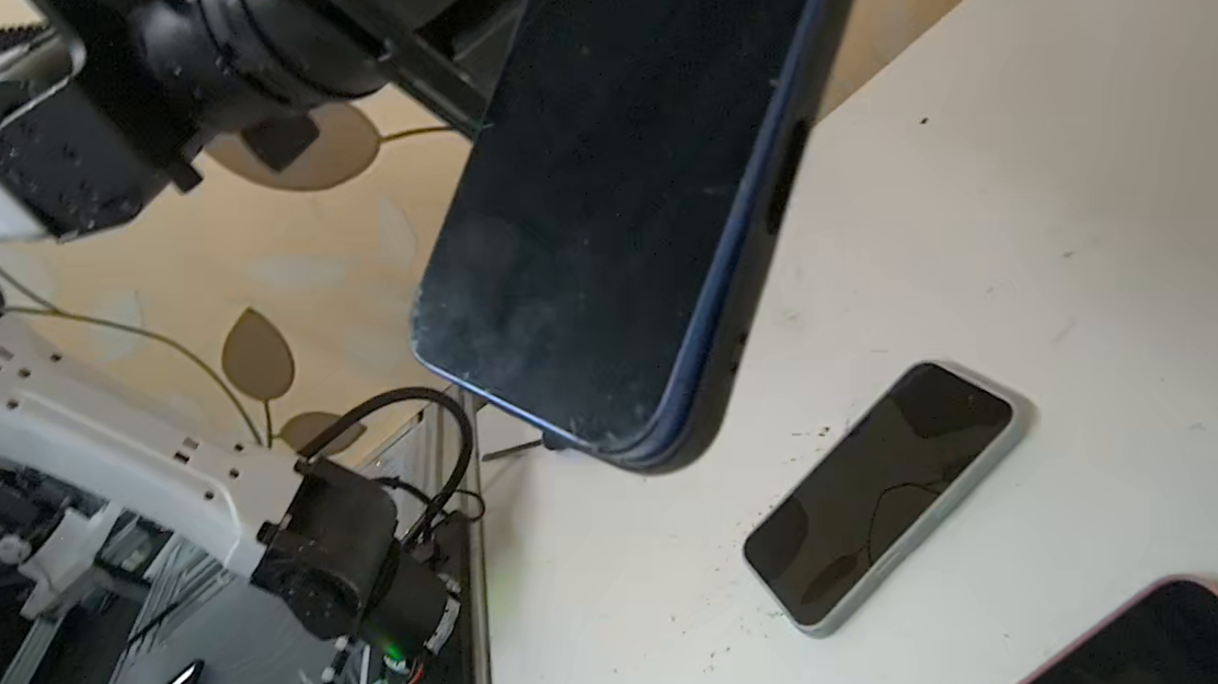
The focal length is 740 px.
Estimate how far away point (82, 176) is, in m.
0.252
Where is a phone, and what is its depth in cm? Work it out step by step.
Location: (900, 471)
Opposite edges: (776, 596), (986, 382)
Apparent size = √((986 - 776)² + (596 - 382)²) = 300 px
True size ≈ 14.9 cm
Depth = focal length · true size / apparent size = 740 · 14.9 / 300 = 36.8 cm
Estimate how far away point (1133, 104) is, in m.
0.453
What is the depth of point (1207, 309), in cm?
34.3
